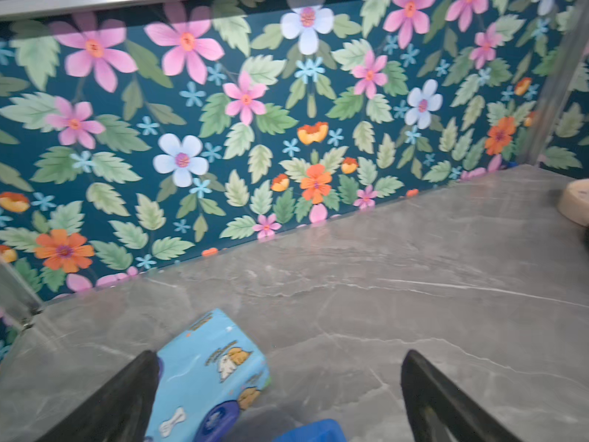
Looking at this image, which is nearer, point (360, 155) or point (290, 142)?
point (290, 142)

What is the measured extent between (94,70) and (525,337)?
0.654 meters

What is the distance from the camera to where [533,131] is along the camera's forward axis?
2.128 feet

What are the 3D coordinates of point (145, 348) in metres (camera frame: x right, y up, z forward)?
(-0.213, -0.170, 0.339)

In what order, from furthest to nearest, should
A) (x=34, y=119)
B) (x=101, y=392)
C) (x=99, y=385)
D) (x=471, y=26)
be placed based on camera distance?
(x=471, y=26), (x=34, y=119), (x=99, y=385), (x=101, y=392)

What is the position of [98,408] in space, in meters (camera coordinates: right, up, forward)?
(-0.051, -0.046, 0.062)

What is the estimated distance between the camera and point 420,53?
48.9cm

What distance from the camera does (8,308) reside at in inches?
16.39

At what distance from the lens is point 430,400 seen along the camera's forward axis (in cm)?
8.0

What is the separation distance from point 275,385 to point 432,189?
1.859 ft

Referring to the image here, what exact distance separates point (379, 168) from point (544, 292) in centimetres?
33.2

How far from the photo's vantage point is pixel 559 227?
1.523 ft

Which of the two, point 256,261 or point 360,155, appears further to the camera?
point 360,155

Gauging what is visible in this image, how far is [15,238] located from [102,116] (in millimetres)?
255

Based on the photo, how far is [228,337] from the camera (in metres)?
0.275

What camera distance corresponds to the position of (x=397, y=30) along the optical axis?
0.455 metres

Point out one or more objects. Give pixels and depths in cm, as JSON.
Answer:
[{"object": "patterned blue pack", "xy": [210, 367], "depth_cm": 24.9}]

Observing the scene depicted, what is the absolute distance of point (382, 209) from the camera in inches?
22.14
